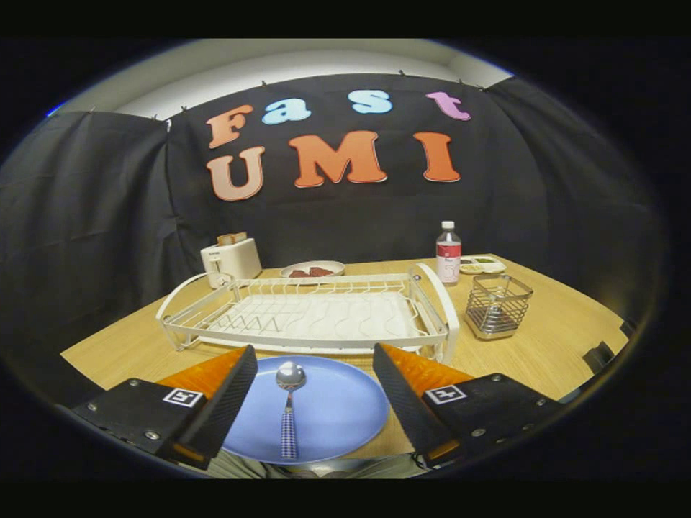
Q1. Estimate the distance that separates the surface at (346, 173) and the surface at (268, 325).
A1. Roughly 65.3 cm.

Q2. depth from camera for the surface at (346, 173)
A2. Around 79.8 cm.

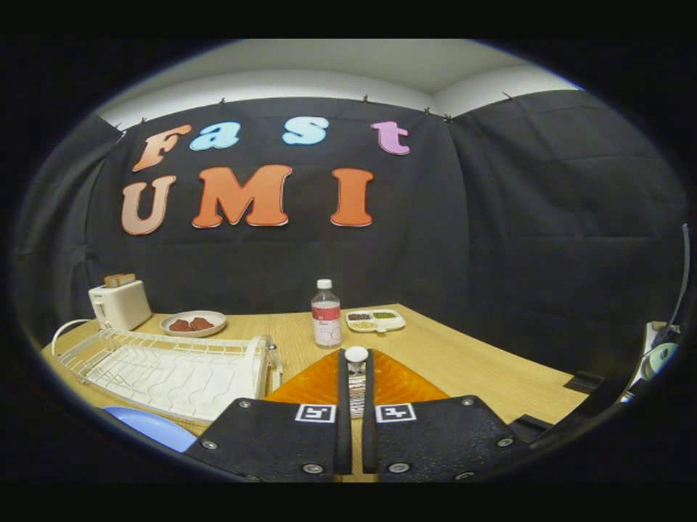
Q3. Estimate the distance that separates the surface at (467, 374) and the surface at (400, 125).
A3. Roughly 105.0 cm.

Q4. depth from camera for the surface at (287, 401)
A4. Around 8.1 cm.

